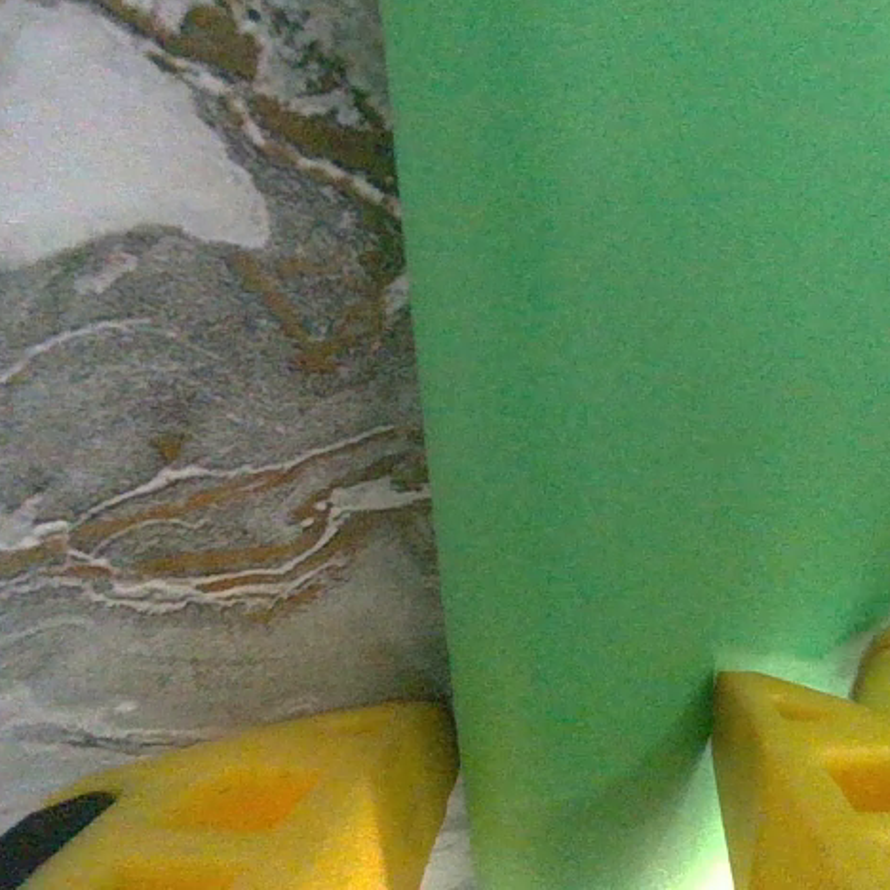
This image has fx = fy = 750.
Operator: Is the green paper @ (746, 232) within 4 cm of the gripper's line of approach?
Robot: no
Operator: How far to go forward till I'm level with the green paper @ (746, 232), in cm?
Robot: 0.7
